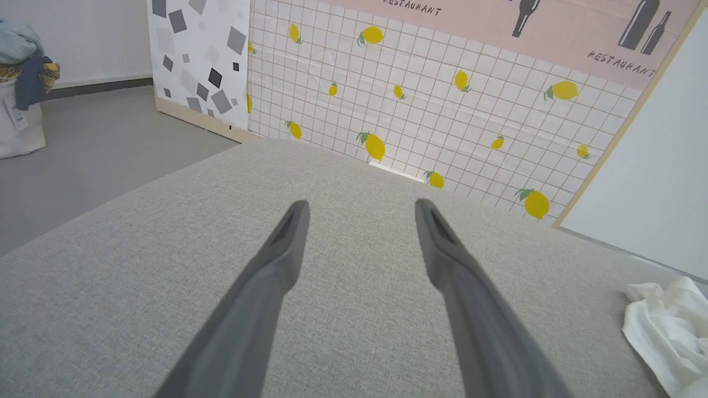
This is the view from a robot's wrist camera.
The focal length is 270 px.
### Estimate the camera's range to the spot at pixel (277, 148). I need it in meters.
0.493 m

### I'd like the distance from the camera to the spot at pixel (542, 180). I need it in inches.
33.9 in

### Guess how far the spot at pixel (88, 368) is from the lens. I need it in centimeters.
17.1 cm

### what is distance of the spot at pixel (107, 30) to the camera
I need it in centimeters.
126.4 cm

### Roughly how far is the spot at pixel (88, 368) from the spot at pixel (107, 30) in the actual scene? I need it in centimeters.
175.3 cm

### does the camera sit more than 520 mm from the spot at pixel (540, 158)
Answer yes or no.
yes

